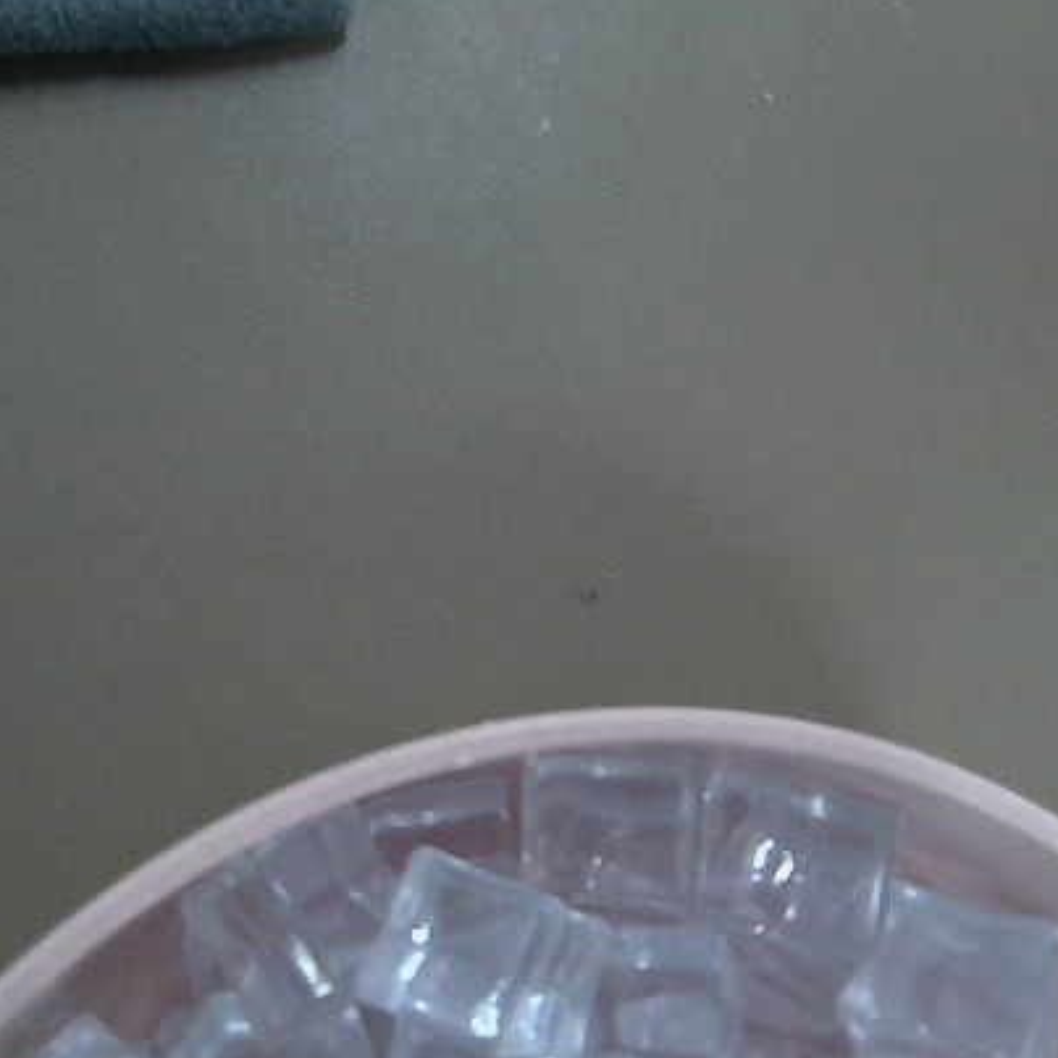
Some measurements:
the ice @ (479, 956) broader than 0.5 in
yes
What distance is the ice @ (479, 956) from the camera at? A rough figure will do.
7 in
